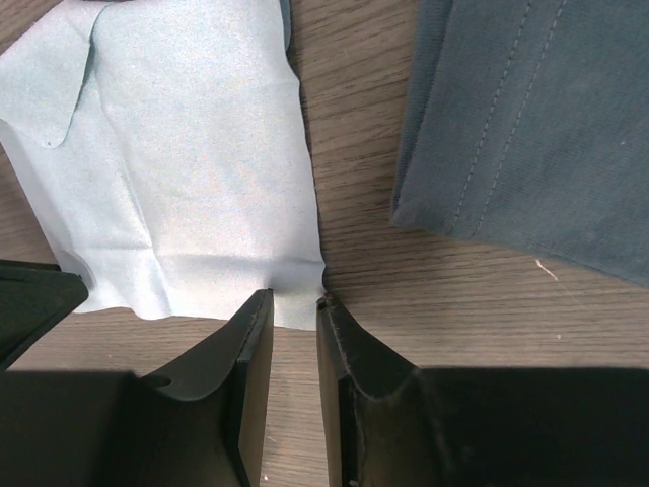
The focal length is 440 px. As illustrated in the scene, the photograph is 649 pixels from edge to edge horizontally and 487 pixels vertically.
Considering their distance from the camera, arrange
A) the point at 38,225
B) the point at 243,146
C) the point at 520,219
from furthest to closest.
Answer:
the point at 38,225 > the point at 243,146 > the point at 520,219

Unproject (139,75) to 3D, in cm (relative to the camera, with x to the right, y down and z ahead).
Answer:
(-5.7, -5.1, 13.1)

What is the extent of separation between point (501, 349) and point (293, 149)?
0.087 m

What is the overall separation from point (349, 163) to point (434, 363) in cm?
7.2

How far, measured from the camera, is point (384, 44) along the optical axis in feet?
0.351

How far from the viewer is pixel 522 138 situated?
10.3cm

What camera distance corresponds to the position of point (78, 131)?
0.151m

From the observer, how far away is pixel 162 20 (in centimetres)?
12.3

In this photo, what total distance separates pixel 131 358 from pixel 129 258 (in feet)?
0.212

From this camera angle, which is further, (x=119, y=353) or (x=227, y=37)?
(x=119, y=353)

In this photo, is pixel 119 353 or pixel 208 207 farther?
pixel 119 353

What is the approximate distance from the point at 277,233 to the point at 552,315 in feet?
0.275

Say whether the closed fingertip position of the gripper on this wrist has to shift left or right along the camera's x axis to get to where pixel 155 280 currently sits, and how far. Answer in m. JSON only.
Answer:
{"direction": "left", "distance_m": 0.057}

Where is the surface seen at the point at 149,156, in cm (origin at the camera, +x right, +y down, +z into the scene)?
(-5.9, -2.9, 14.4)

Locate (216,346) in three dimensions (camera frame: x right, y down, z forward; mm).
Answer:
(-24, 22, 94)

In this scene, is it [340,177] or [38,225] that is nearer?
[340,177]

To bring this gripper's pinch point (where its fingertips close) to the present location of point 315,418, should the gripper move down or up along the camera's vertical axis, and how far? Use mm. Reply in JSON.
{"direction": "down", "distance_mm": 53}

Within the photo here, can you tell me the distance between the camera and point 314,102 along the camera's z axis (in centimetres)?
11.9

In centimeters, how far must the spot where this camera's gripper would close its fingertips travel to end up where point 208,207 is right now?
4.3

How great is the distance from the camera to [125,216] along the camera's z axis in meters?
0.163

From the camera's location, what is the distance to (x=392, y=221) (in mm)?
115

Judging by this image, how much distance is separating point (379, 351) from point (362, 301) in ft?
0.169

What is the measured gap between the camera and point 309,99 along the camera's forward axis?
0.120 m

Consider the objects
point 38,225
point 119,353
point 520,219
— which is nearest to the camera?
point 520,219

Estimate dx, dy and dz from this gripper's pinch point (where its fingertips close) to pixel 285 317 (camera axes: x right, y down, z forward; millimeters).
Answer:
(-3, 6, 8)

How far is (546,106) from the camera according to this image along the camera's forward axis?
99 millimetres

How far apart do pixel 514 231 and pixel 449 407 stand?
87mm
